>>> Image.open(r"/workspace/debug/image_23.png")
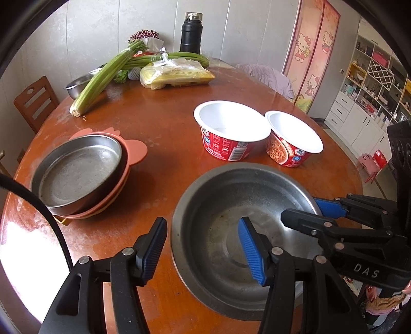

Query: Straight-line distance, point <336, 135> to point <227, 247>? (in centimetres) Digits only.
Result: 327.4
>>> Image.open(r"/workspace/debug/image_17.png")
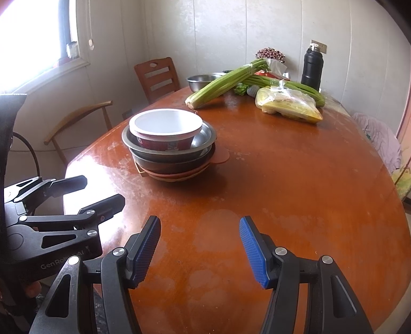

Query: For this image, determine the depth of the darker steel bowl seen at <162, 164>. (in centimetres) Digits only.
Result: 21.4
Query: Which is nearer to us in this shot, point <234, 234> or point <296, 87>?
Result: point <234, 234>
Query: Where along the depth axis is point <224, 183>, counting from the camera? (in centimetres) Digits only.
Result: 24.9
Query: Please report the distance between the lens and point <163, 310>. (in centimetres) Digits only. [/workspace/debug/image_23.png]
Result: 10.3
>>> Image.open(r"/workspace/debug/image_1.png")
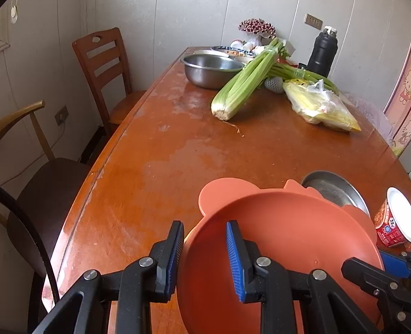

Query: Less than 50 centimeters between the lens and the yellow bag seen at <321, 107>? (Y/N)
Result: Y
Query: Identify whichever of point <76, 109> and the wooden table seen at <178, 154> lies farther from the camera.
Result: point <76, 109>
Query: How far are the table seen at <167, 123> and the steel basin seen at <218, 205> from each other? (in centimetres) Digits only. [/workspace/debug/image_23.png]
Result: 19.0
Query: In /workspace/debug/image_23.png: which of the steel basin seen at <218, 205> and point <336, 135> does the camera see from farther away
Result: point <336, 135>
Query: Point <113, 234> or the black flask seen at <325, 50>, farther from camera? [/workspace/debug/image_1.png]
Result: black flask seen at <325, 50>
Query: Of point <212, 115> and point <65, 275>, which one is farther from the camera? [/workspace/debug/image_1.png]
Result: point <212, 115>
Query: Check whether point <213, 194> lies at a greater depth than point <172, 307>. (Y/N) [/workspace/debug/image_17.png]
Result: Y
